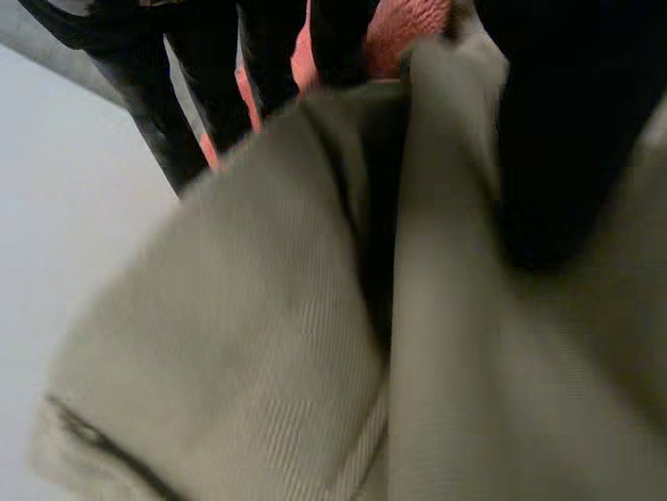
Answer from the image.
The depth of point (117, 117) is 50.5 cm.
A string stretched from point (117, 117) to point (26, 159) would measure 11.7 cm.
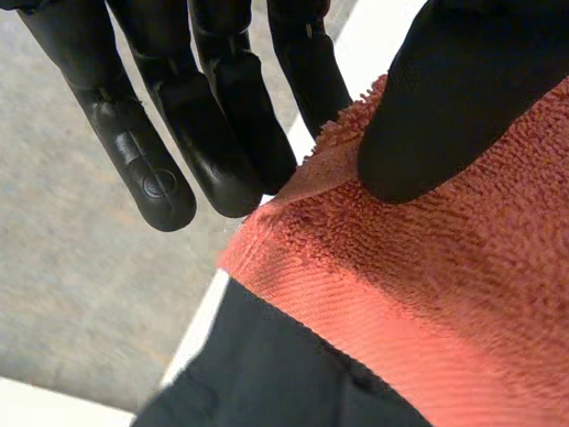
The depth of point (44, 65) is 51.0 cm.
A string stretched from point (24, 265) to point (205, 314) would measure 23.8 cm.
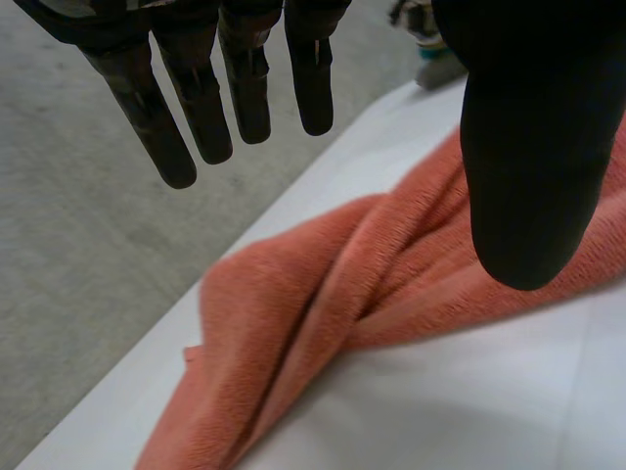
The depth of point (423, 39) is 55.7 cm.
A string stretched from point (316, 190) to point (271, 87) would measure 28.4 cm.
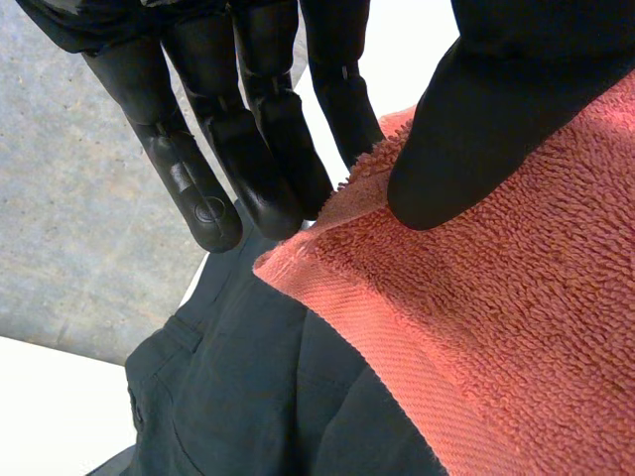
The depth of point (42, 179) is 51.2 cm.
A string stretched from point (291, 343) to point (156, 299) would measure 45.8 cm.
